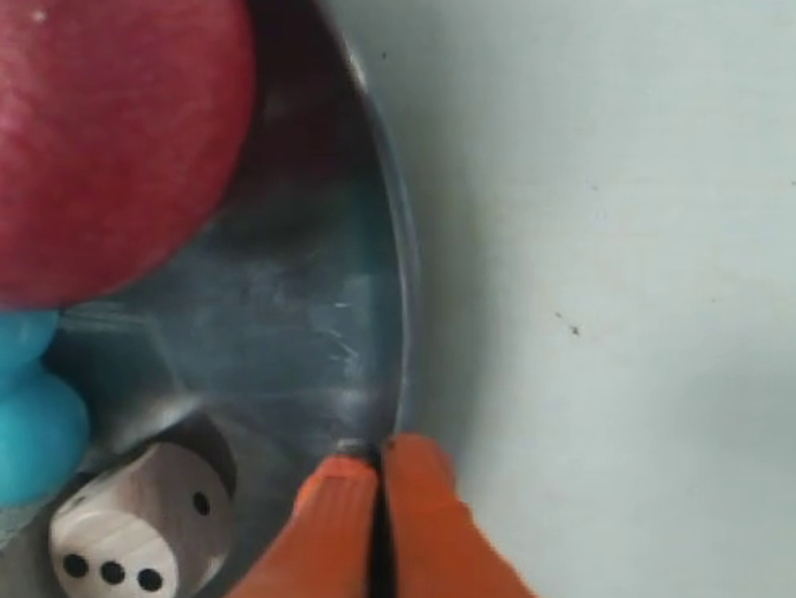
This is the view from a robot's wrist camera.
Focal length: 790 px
the die at 139,539 relative to the jaws, all three axes please
Answer in centimetres.
Roughly 4.9 centimeters left, 3.2 centimeters down and 3.5 centimeters forward.

